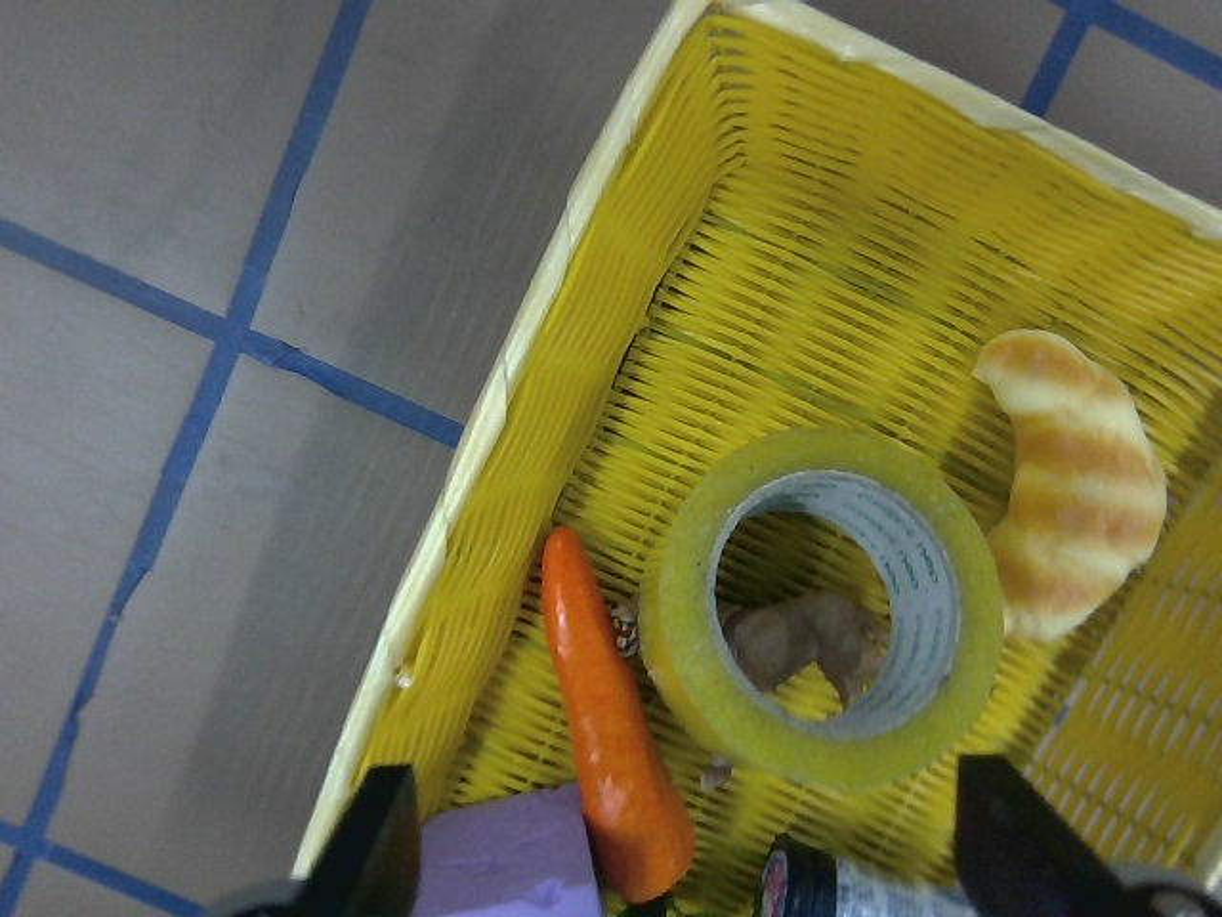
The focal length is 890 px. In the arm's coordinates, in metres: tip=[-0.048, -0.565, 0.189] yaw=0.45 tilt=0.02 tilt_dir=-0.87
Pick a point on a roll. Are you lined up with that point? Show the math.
Roll: pixel (867, 486)
Going straight down, the gripper lands at: (655, 607)
Error right in the picture: about 0.070 m
Error up in the picture: about 0.033 m
Picture right, in the arm's axes = (cos(yaw), sin(yaw)) = (cos(0.45), sin(0.45)) = (0.900, 0.435)
Picture up, in the arm's axes = (-sin(yaw), cos(yaw)) = (-0.435, 0.900)
Move = error right * picture right + error up * picture up = 0.070 * (0.900, 0.435) + 0.033 * (-0.435, 0.900) = (0.049, 0.060) m
Target = tip + move = (-0.048, -0.565) + (0.049, 0.060) = (0.001, -0.505) m
Length of the move = sqrt(0.049^2 + 0.060^2) = 0.077 m
Lined up (within 0.02 m)? 0.077 >= 0.02, so no
